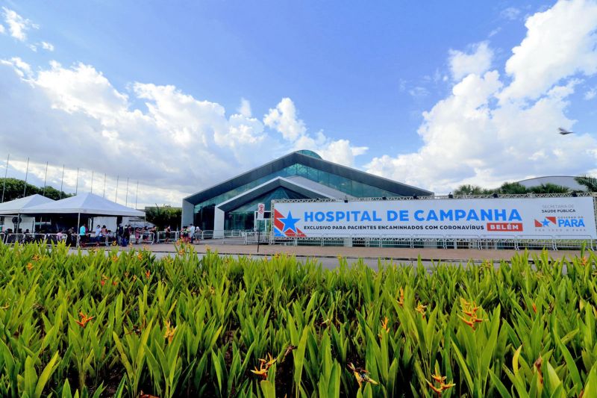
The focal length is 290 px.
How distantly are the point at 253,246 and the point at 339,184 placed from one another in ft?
45.9

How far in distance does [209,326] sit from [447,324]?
4.63 feet

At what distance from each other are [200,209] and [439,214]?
25.8 metres

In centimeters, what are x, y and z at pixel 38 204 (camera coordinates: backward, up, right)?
(-2494, -51, -2222)

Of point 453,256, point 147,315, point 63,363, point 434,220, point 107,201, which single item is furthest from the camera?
point 107,201

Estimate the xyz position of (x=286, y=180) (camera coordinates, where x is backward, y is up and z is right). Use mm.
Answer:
(-30156, 1927, -1272)

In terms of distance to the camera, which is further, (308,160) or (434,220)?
(308,160)

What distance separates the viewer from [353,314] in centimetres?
271

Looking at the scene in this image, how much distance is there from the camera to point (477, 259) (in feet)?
47.2

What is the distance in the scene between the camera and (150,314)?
215 cm

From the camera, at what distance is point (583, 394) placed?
41.1 inches

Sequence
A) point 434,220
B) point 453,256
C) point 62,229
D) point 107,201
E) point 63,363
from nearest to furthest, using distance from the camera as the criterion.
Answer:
point 63,363, point 453,256, point 434,220, point 107,201, point 62,229

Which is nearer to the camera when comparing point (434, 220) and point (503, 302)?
point (503, 302)

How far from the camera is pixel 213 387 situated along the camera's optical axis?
1.59 meters

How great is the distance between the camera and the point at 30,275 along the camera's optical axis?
337 centimetres

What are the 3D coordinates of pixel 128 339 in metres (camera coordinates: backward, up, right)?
(-1.54, -0.74, -0.89)

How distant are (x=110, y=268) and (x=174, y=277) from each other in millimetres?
1096

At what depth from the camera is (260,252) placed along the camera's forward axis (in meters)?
17.5

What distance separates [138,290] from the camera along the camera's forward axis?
3314 mm

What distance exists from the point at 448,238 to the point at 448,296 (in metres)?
19.7

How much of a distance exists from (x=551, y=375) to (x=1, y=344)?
2.51m

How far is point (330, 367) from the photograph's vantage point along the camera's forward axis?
50.0 inches

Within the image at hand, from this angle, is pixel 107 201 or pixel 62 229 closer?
pixel 107 201
